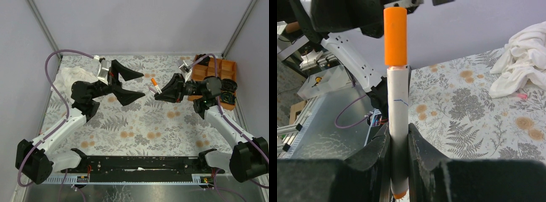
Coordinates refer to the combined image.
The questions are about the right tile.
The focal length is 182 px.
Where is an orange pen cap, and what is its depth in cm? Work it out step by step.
Location: (395, 35)
Edges: (384, 36), (407, 36)
Span in pixels = 407 - 384 = 23 px
Physical span: about 1.2 cm
Depth = focal length * physical span / span in pixels = 182 * 1.2 / 23 = 9.5 cm
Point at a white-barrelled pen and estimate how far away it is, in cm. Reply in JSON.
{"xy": [398, 105], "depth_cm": 10.6}
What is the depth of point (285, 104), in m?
2.224
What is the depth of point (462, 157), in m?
0.460
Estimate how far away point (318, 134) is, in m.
0.745
